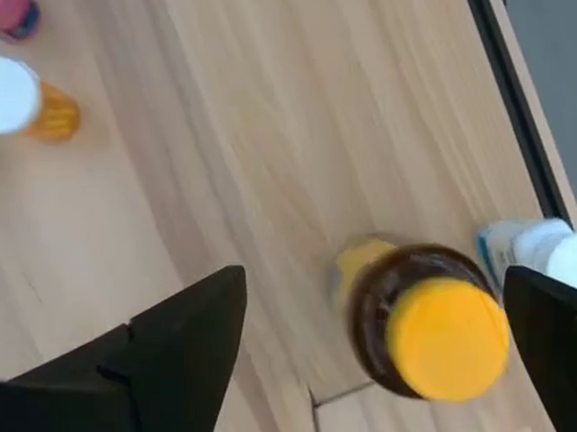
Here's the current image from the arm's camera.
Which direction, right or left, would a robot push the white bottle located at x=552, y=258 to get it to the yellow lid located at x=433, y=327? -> left
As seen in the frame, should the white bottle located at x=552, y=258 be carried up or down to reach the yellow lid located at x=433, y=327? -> down
